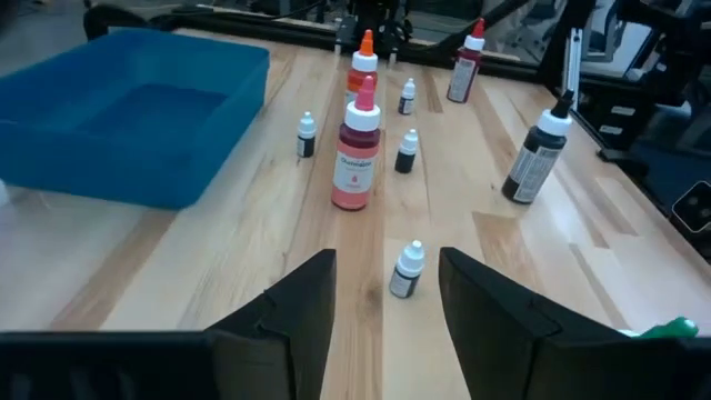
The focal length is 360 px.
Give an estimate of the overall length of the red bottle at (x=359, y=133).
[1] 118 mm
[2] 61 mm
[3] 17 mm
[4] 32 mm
1
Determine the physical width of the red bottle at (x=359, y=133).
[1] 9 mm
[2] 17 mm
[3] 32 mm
3
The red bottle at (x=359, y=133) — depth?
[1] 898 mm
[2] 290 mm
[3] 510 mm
2
